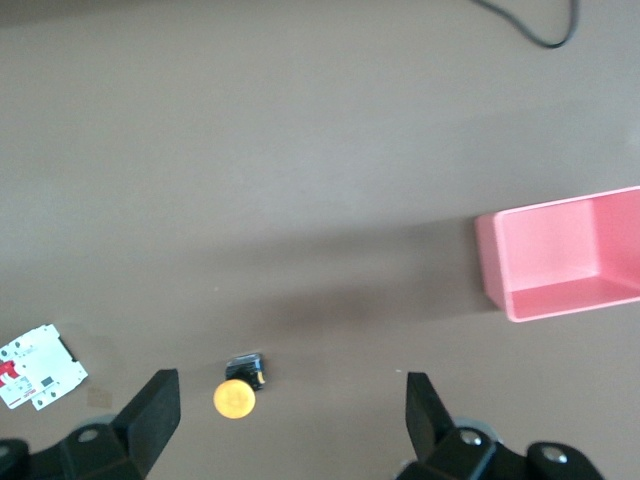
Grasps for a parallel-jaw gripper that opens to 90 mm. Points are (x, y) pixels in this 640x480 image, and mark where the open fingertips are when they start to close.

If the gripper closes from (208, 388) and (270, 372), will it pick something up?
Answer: Yes

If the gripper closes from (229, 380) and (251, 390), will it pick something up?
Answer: No

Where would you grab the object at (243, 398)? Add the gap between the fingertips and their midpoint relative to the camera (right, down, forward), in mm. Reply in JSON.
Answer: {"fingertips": [[214, 373], [267, 397]], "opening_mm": 60, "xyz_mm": [-84, 148, 398]}

